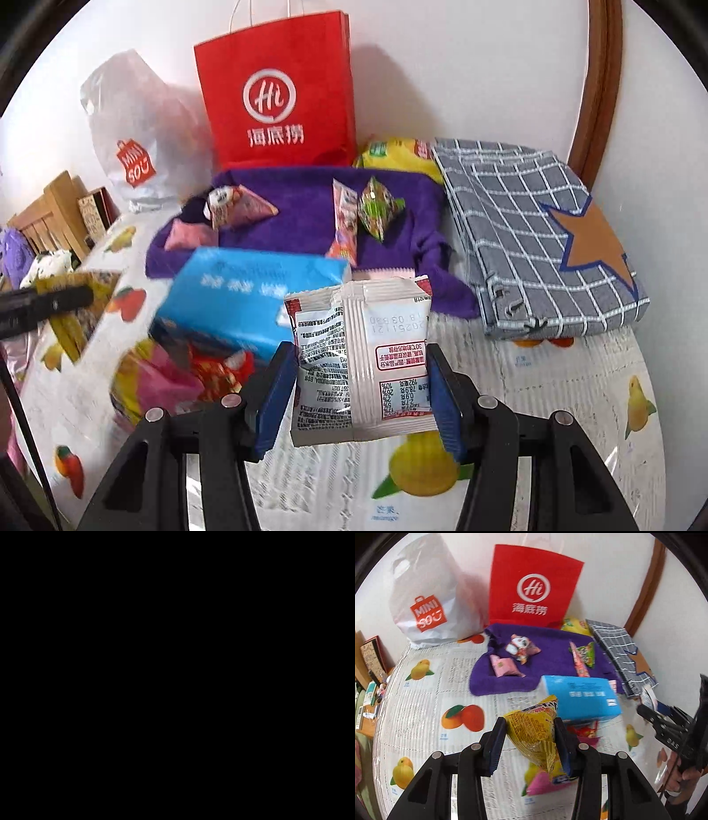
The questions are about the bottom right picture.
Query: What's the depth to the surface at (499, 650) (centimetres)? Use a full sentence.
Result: From where the picture was taken, the surface at (499, 650) is about 32.4 centimetres away.
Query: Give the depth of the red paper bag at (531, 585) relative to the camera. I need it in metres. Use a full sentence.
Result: Seen from the camera, the red paper bag at (531, 585) lies at a depth of 0.277 metres.
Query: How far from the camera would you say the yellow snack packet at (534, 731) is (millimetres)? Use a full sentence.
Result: In this image, the depth of the yellow snack packet at (534, 731) is roughly 95 millimetres.
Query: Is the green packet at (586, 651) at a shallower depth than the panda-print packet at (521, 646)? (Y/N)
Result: N
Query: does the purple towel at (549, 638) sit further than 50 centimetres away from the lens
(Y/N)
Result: N
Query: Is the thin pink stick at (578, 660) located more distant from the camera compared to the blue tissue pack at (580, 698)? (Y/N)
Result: Y
